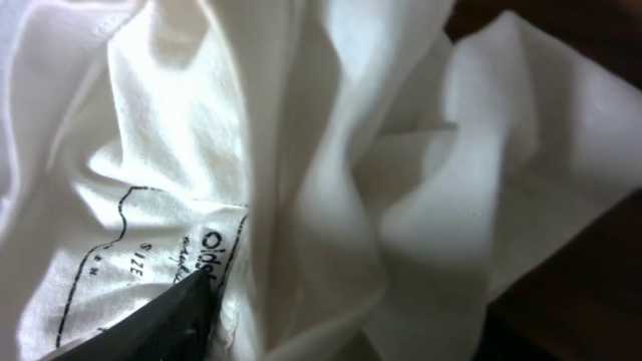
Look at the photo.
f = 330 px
To land the fingertips on the cloth @ (x=402, y=201), translate the gripper 2.4 cm right, 2.8 cm up and 0.8 cm forward.
